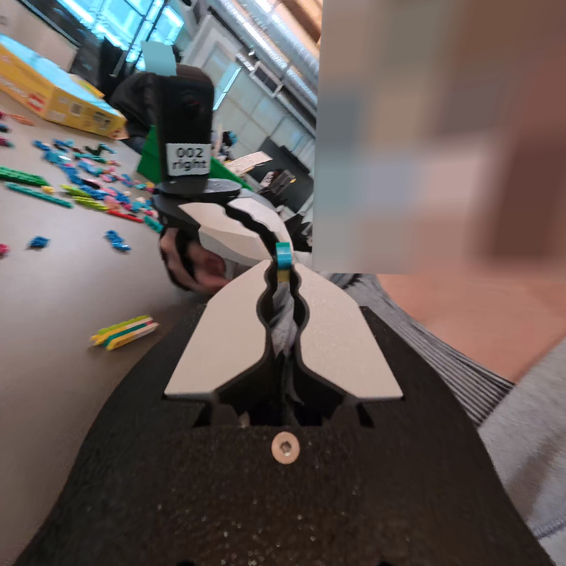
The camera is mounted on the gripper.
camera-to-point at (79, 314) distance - 16.7 cm
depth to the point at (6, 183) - 22.4 cm
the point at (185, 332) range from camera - 8.2 cm
